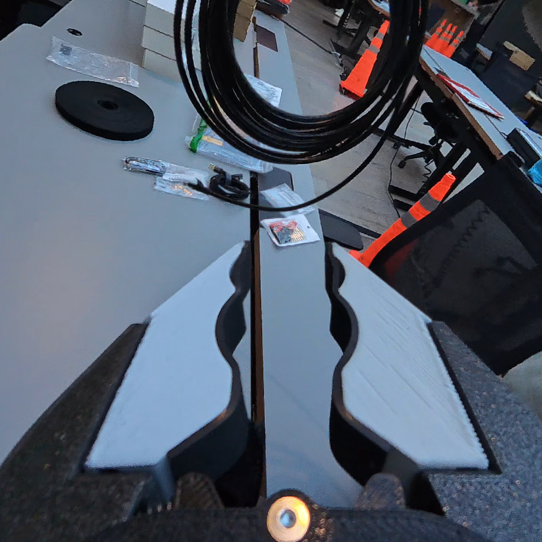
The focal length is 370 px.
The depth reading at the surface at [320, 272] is 77.2 centimetres.
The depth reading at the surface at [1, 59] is 83.4 centimetres.
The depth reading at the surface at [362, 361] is 8.0 centimetres.
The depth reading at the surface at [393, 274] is 99.4 centimetres.
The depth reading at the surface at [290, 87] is 144.5 centimetres.
